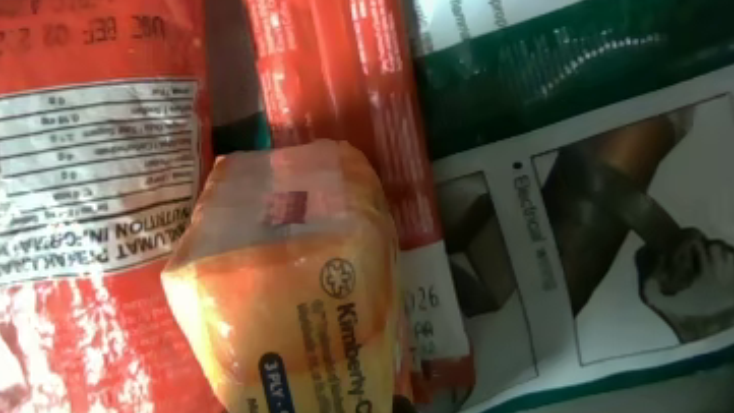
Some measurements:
The estimated depth of the orange packet at (287,291) from the camera is 68 mm.
Relative to the camera, the glove pack at (710,182) is deeper than pixel (240,271) by 64 mm.
The estimated depth of pixel (604,300) from the camera is 137 mm.
